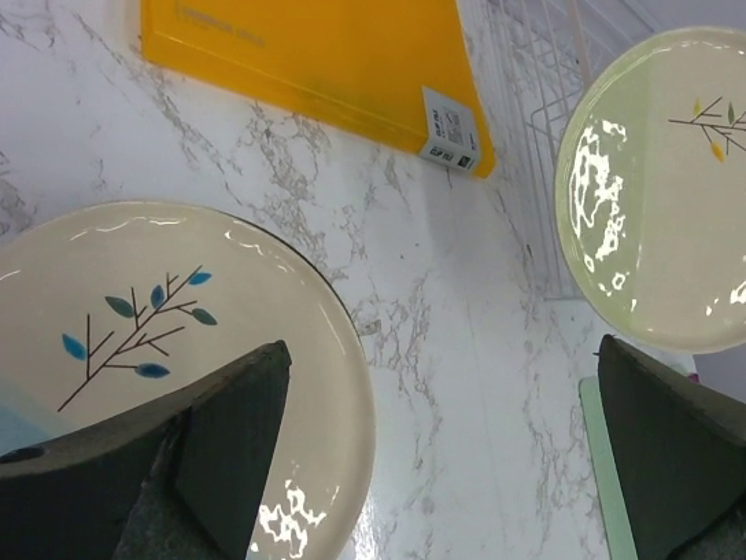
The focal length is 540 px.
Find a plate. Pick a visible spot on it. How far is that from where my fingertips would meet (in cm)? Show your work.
Where the fingertips would meet: pixel (440, 352), depth ≈ 14.9 cm
Plate: pixel (690, 131), depth ≈ 34.4 cm
Forward = object depth - fingertip depth = 34.4 - 14.9 = 19.5 cm
Right of the fingertips ≈ 15.9 cm
Down from the fingertips ≈ -11.8 cm
Distance = √(forward² + right² + down²) = √(19.5² + 15.9² + (-11.8)²) = 27.8 cm
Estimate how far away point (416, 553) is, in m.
0.371
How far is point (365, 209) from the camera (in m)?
0.417
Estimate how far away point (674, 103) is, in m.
0.339
